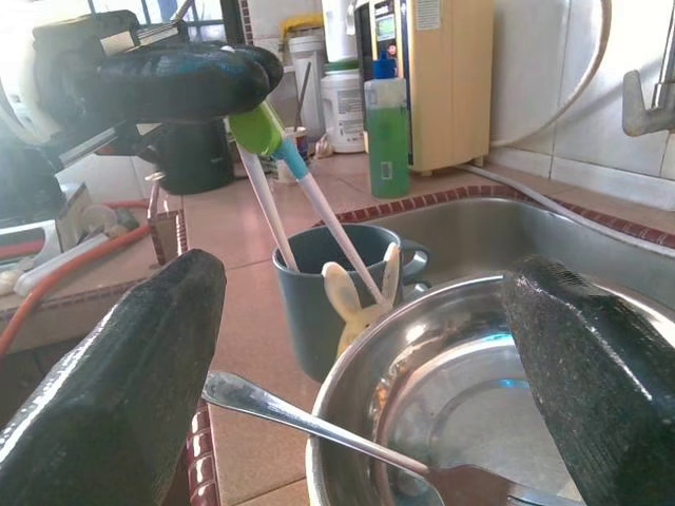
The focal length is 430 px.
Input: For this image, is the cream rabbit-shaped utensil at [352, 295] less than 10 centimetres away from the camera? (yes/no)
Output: no
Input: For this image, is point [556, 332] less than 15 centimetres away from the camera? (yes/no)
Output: yes
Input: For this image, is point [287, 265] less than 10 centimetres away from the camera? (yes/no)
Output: no
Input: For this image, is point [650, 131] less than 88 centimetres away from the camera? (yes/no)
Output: yes
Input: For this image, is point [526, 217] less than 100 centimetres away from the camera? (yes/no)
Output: yes
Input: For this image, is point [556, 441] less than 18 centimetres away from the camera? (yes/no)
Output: yes
